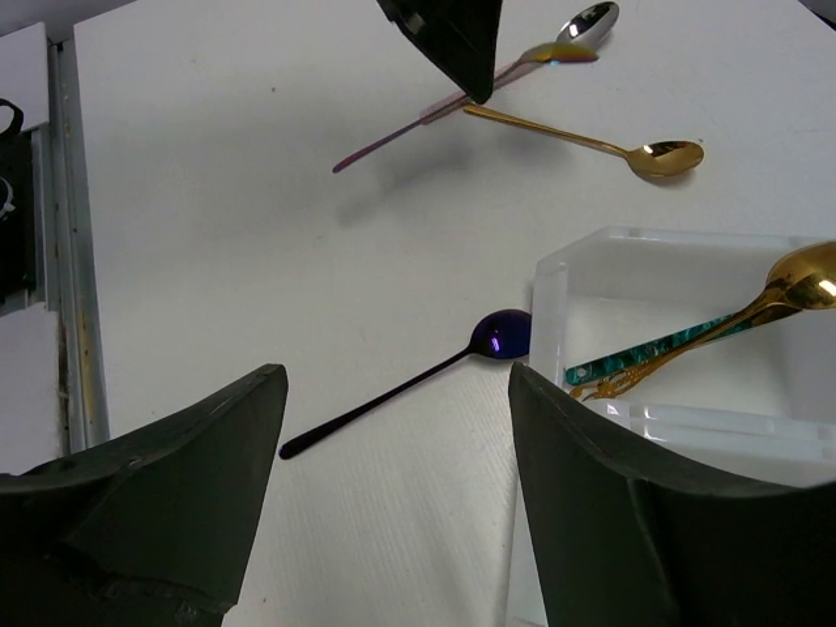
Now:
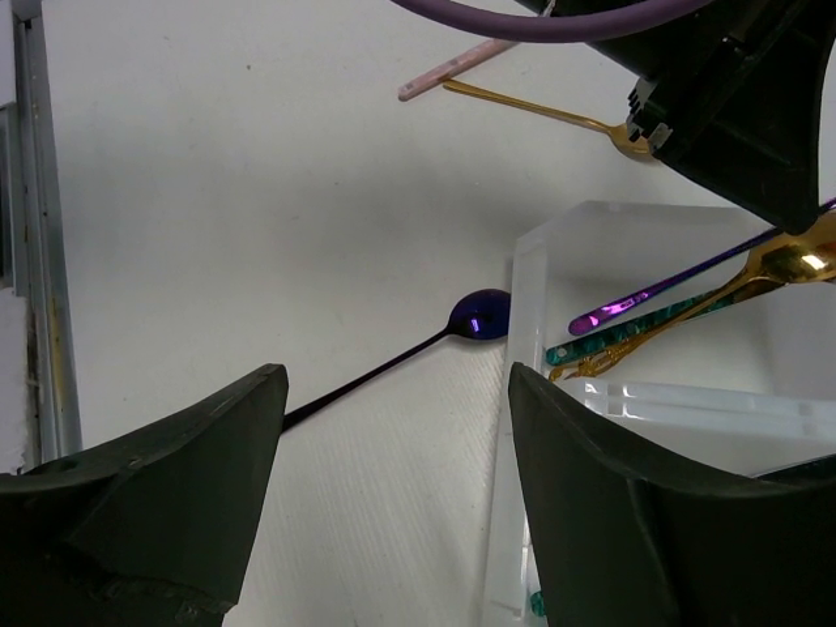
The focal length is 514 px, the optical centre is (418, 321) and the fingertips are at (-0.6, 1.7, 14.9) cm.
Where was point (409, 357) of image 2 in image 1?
[431, 376]
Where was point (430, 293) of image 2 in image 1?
[452, 312]
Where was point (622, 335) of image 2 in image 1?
[641, 356]
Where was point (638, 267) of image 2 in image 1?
[658, 290]
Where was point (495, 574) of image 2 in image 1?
[517, 590]
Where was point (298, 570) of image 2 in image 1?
[323, 582]
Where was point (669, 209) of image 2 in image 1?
[690, 234]
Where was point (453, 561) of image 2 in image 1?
[476, 577]
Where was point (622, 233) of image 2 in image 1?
[643, 258]
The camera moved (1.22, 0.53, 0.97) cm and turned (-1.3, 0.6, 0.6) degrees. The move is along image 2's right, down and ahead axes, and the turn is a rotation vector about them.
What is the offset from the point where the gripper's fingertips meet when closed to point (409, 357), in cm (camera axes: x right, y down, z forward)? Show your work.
Match in image 1: (431, 376)
Lens distortion: small
Without the rotation = (431, 376) rotated by (1.3, -0.6, -0.6) degrees = (426, 364)
Parallax in x = 426 - 409 = 17 px
Pixels from centre = 426 - 418 = 8 px
Depth = (focal length * move right - pixels from centre * move ahead) / parallax = (514 * 1.22 - 8 * 0.97) / 17 = (627.08 - 7.76) / 17 = 619.32 / 17 = 36.4 cm
Right of the camera = (x - centre x) * depth / focal length = (409 - 418) * 36.4 / 514 = -0.6 cm
Down from the camera = (y - centre y) * depth / focal length = (357 - 321) * 36.4 / 514 = 2.5 cm
From the fingertips = (right, down, depth) - fingertips = (-0.6, 2.5, 36.4) - (-0.6, 1.7, 14.9) = (0.0, 0.8, 21.5) cm
Is that point where the fingertips would close? no
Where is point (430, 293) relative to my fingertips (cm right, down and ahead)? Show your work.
Match in image 1: (452, 312)
Lens distortion: small
Without the rotation = (452, 312) rotated by (1.3, -0.6, -0.6) degrees = (446, 300)
Parallax in x = 446 - 430 = 16 px
Pixels from centre = 446 - 418 = 28 px
Depth = (focal length * move right - pixels from centre * move ahead) / parallax = (514 * 1.22 - 28 * 0.97) / 16 = (627.08 - 27.16) / 16 = 599.92 / 16 = 37.5 cm
Right of the camera = (x - centre x) * depth / focal length = (430 - 418) * 37.5 / 514 = 0.9 cm
Down from the camera = (y - centre y) * depth / focal length = (293 - 321) * 37.5 / 514 = -2.0 cm
From the fingertips = (right, down, depth) - fingertips = (0.9, -2.0, 37.5) - (-0.6, 1.7, 14.9) = (1.5, -3.7, 22.6) cm
Is that point where the fingertips would close? no
